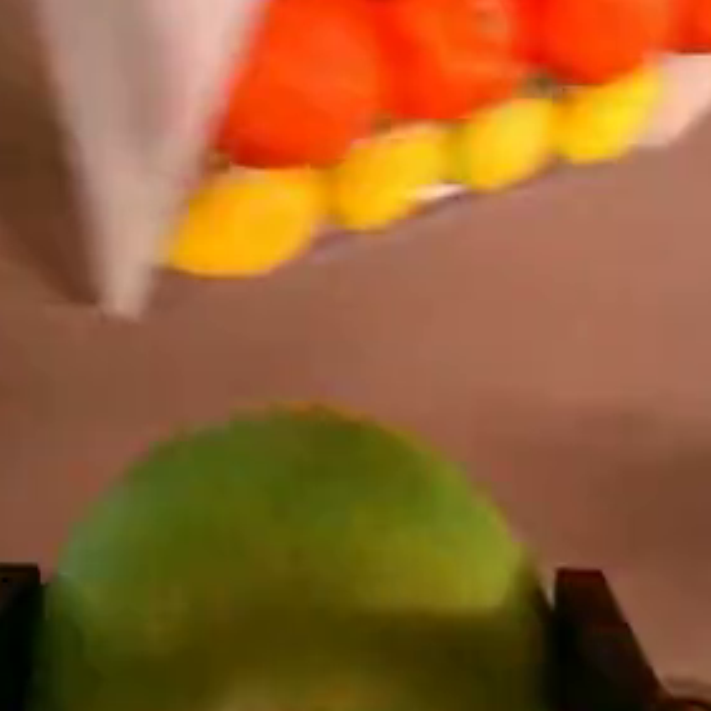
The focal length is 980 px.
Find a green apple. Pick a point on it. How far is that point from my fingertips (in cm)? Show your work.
Where the fingertips would meet: at (303, 591), depth ~ 15.6 cm
Green apple: at (291, 651), depth ~ 12.2 cm
Forward = object depth - fingertip depth = 12.2 - 15.6 = -3.4 cm
Right of the fingertips ~ 0.0 cm
Down from the fingertips ~ -0.3 cm
Distance = sqrt(forward**2 + right**2 + down**2) = sqrt((-3.4)**2 + 0.0**2 + (-0.3)**2) = 3.4 cm
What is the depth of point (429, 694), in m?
0.12
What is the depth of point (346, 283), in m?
0.54
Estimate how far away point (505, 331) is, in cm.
61.2
